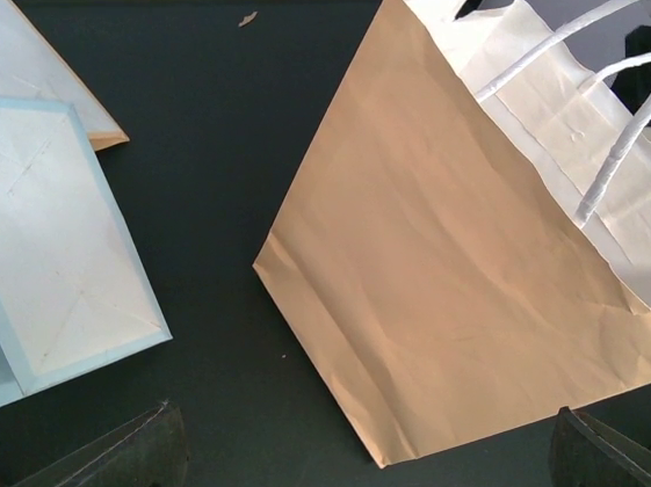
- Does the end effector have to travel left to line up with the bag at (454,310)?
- No
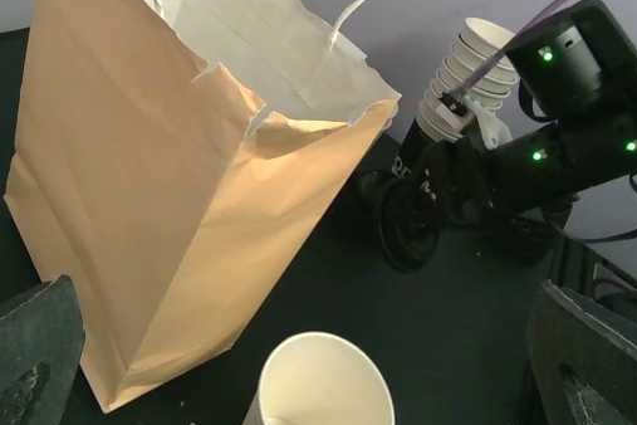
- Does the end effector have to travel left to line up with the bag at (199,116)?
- Yes
